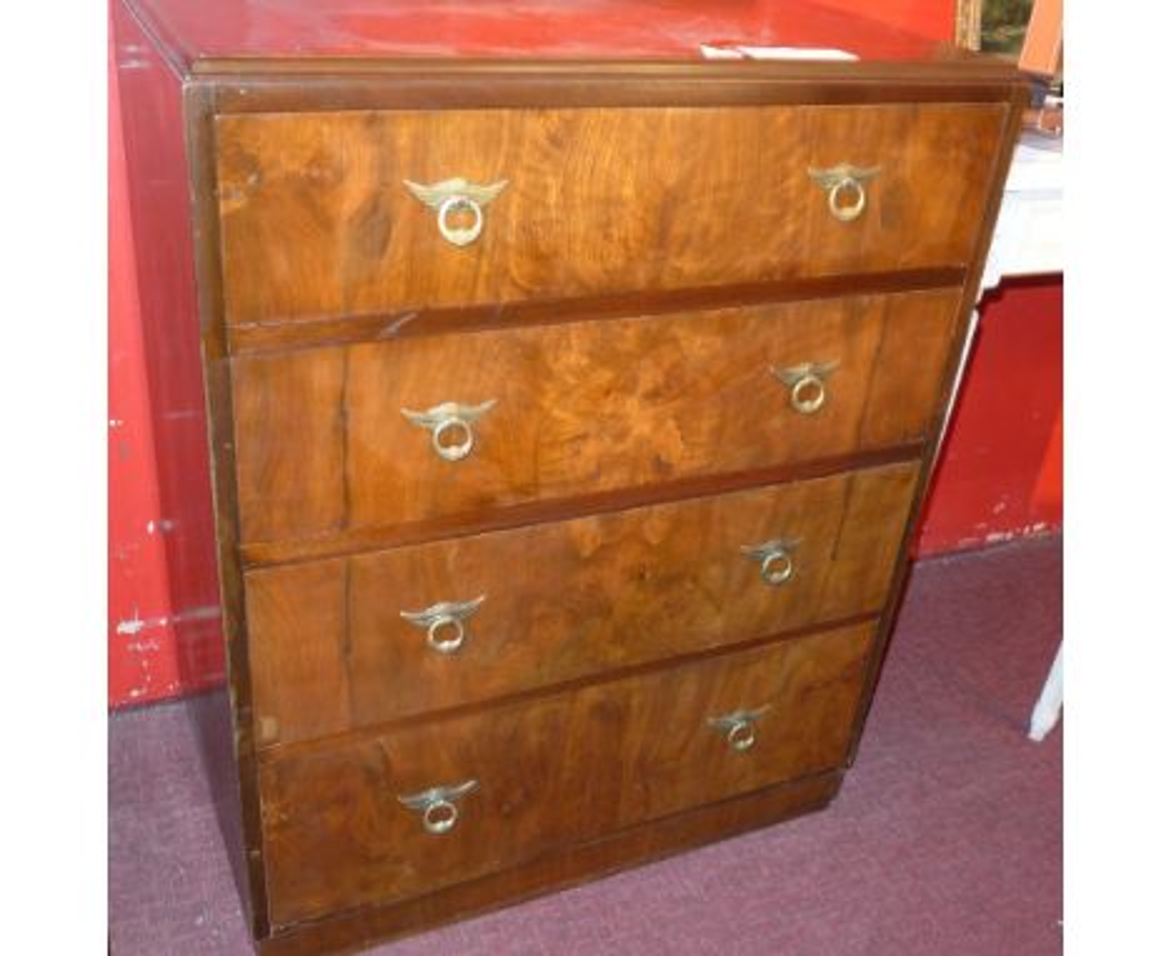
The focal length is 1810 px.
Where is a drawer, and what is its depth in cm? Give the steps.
Position in the image: (584, 203)
Edge pixels: (223, 218), (989, 181)
Size in pixels = sqrt((989 - 223)**2 + (218 - 181)**2) = 767 px
Physical size ~ 69.5 cm
Distance from the camera = focal length * physical size / size in pixels = 1810 * 69.5 / 767 = 164.0 cm
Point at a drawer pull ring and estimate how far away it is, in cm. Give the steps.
Position in the image: (456, 203)
Edge pixels: (404, 183), (481, 211)
Size in pixels = sqrt((481 - 404)**2 + (211 - 183)**2) = 82 px
Physical size ~ 7.2 cm
Distance from the camera = focal length * physical size / size in pixels = 1810 * 7.2 / 82 = 158.9 cm
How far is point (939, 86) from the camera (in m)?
1.742
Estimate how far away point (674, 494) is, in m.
1.865
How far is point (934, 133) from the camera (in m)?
1.771
